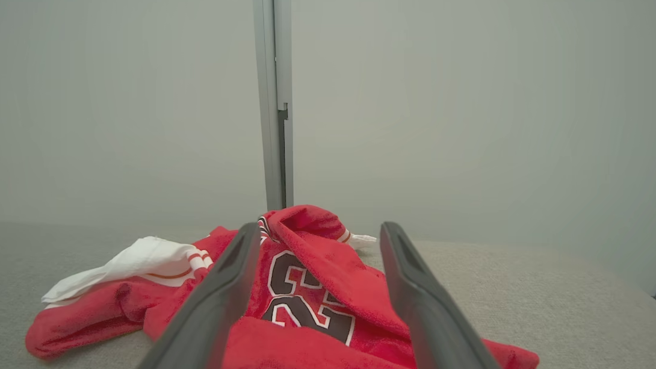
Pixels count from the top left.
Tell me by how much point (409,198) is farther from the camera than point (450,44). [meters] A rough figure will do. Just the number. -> 0.10
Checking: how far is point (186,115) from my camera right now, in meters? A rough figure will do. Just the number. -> 0.63
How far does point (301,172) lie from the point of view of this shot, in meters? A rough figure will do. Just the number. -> 0.66
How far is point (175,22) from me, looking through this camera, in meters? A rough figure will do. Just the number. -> 0.58
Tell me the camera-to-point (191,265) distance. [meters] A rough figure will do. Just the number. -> 0.22
